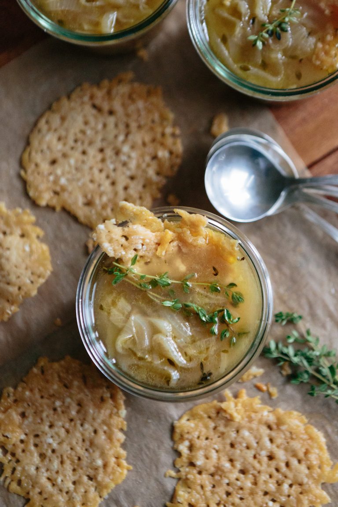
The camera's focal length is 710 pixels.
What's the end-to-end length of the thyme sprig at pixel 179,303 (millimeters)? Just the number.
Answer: 75
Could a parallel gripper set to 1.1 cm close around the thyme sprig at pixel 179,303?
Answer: nope
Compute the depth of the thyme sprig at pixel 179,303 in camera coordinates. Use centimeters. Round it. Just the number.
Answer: 37
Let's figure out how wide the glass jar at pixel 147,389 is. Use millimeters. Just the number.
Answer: 106
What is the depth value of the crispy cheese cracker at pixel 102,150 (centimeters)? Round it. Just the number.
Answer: 44
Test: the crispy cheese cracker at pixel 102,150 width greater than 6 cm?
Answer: yep
